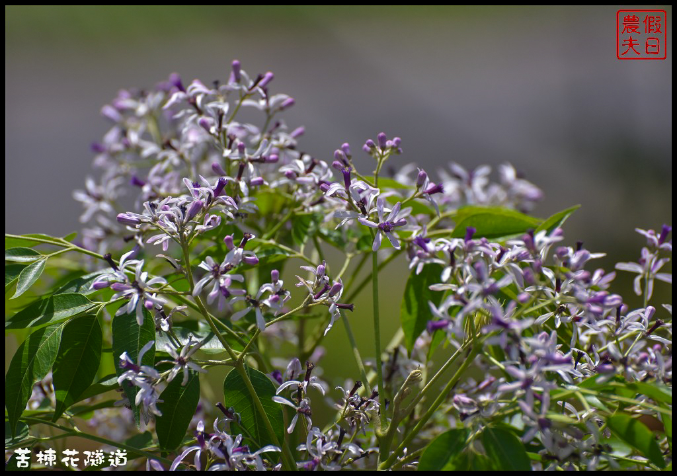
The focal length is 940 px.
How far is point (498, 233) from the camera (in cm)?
40.1
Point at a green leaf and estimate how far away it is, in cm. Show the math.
Position in the image: (133, 347)
Edge pixels: (125, 304), (137, 426)
Apparent span = √((137 - 125)² + (426 - 304)²) = 123 px
Real span ≈ 4.4 cm
Depth = focal length × real span / apparent span = 940 × 4.4 / 123 = 33.6 cm
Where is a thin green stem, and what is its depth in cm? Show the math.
Position in the image: (377, 331)
Edge pixels: (373, 252), (383, 426)
Apparent span = √((383 - 373)² + (426 - 252)²) = 174 px
Real span ≈ 6.5 cm
Depth = focal length × real span / apparent span = 940 × 6.5 / 174 = 35.1 cm
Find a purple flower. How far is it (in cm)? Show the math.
Position in the image: (385, 225)
Edge pixels: (377, 250), (383, 199)
Apparent span = √((383 - 377)² + (250 - 199)²) = 51 px
Real span ≈ 1.9 cm
Depth = focal length × real span / apparent span = 940 × 1.9 / 51 = 35.0 cm
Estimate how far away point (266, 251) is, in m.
0.393
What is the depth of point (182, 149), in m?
0.440
